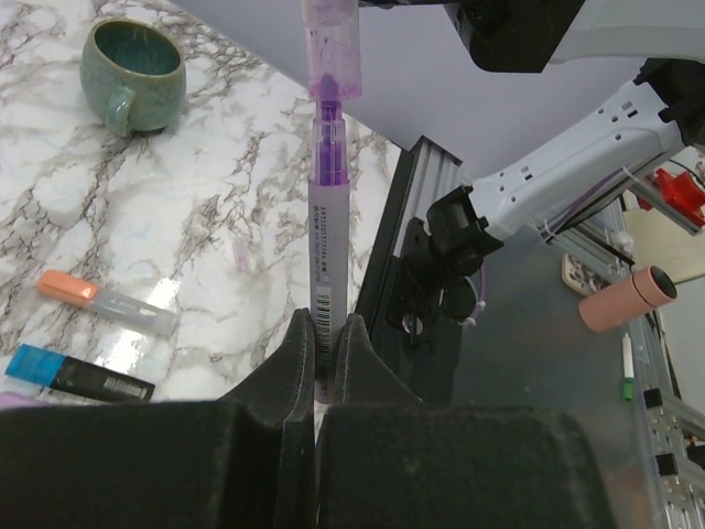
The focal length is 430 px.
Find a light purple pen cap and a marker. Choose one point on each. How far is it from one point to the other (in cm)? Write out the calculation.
Light purple pen cap: pixel (332, 21), depth ~ 9.0 cm
Marker: pixel (45, 368), depth ~ 33.4 cm
Offset in the image plane ~ 27.1 cm
Depth offset = 33.4 - 9.0 = 24.4 cm
Distance = sqrt(offset in the image plane**2 + depth offset**2) = sqrt(27.1**2 + 24.4**2) = 36.5 cm
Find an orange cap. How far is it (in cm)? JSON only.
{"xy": [55, 283], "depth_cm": 36.6}
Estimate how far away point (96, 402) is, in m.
0.346
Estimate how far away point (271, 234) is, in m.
0.526
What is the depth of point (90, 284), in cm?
38.0
